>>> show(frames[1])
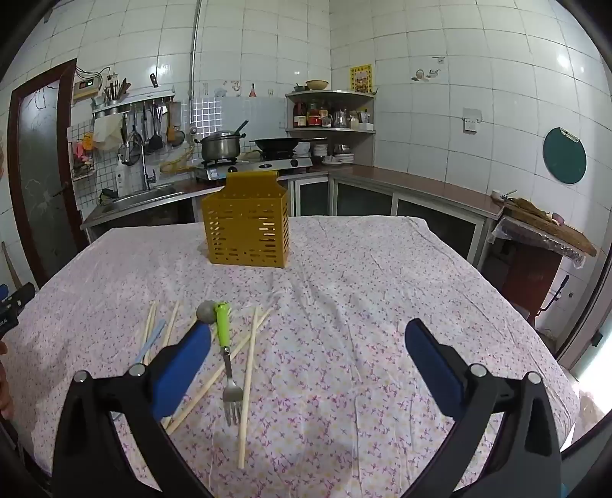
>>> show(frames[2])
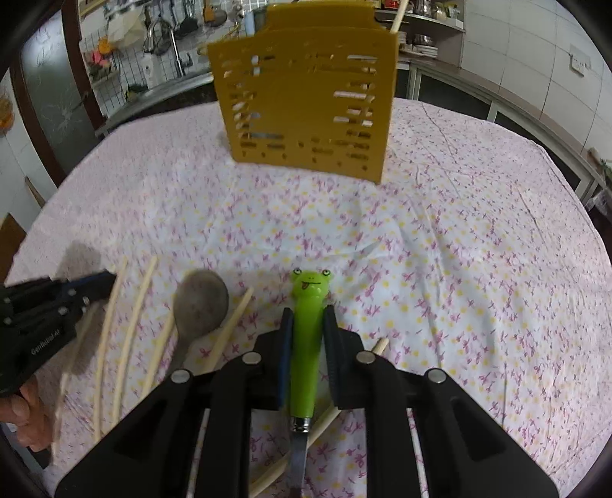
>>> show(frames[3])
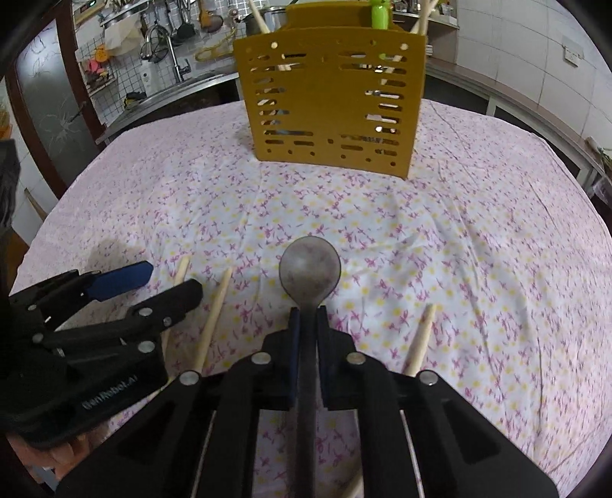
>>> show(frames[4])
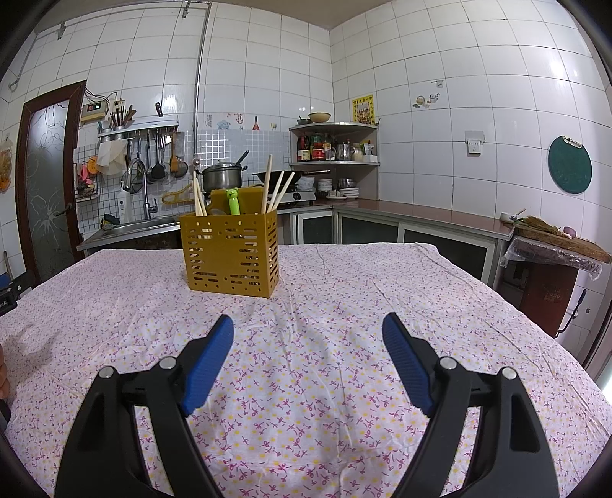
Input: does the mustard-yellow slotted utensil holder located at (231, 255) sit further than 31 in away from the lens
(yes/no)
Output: no
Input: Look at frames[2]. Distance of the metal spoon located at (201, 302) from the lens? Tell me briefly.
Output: Estimated at 5.0 in.
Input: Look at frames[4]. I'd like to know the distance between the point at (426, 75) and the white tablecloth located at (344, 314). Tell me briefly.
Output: About 73.8 in, straight-line.
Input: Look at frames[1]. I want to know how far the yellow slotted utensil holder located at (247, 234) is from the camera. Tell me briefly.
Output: Close to 16.3 in.
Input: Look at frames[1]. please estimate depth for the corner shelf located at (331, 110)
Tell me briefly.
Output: That's 70.3 in.
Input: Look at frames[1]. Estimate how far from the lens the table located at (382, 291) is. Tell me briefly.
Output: 14.3 in.
